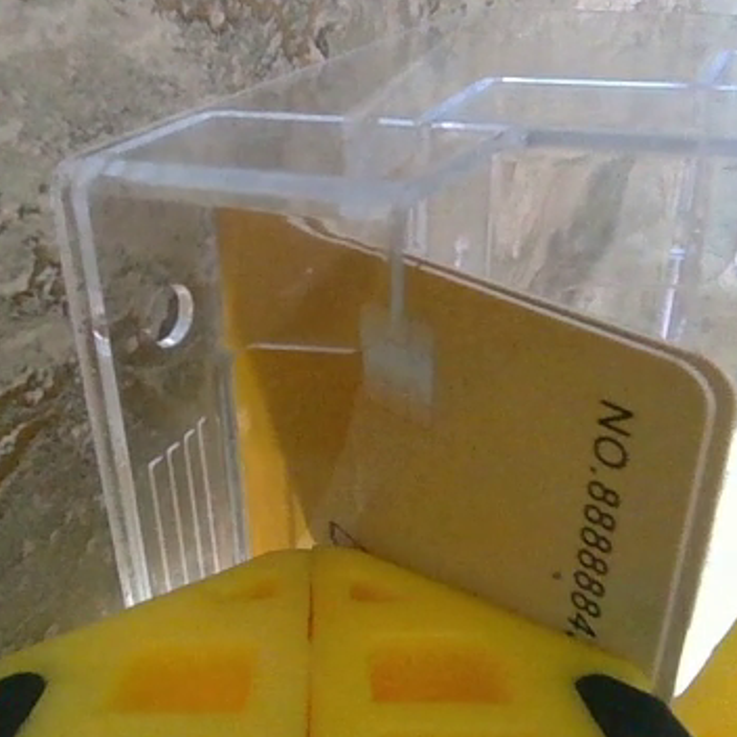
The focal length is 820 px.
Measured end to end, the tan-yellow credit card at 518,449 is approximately five centimetres.
